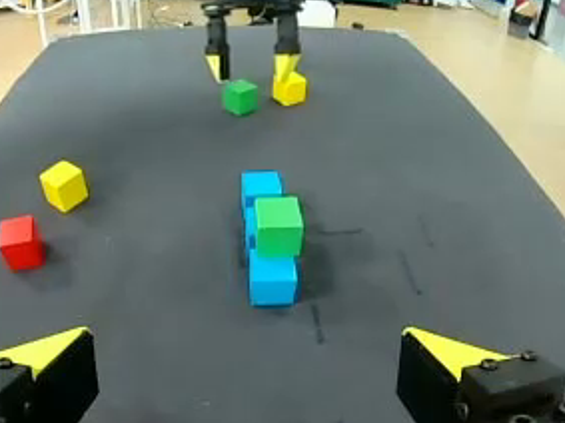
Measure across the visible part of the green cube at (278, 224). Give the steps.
Physical span: about 3.9 cm
Edges: (278, 198), (278, 256)
Apparent span = 256 - 198 = 58 px
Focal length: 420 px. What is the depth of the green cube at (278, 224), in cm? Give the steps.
Depth = focal length * physical span / apparent span = 420 * 3.9 / 58 = 28.2 cm
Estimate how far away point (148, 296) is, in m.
0.293
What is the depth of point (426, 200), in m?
0.385
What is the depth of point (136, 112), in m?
0.498
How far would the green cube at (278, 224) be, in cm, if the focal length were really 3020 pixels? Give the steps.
Depth = focal length * physical span / apparent span = 3020 * 3.9 / 58 = 203.1 cm
